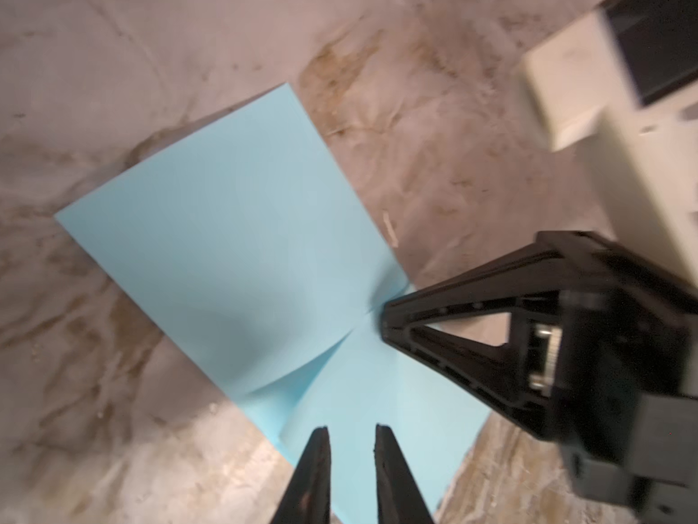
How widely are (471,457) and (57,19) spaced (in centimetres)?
26.6

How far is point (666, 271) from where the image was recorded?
98mm

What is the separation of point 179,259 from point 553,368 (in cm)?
14.4

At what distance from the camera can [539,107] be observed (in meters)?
0.099

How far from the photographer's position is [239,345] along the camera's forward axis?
4.98 inches

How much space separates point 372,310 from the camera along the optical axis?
0.505ft

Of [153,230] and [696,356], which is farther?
[153,230]

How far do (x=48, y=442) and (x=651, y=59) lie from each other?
0.215 meters

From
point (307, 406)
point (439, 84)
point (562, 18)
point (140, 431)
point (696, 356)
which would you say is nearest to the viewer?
point (696, 356)

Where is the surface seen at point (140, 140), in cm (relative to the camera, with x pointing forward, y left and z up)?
(11.4, 7.6, 4.1)

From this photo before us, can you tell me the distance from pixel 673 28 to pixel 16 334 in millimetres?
210

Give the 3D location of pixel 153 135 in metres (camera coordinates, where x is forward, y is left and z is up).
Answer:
(0.116, 0.072, 0.043)

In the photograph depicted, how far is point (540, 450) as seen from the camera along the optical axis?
0.213 meters

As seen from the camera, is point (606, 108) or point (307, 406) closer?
point (606, 108)

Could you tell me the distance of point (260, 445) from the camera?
12.9 centimetres

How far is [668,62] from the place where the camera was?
8.4 cm

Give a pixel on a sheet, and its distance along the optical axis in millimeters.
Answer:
[246, 232], 129 millimeters

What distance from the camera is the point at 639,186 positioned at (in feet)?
0.304
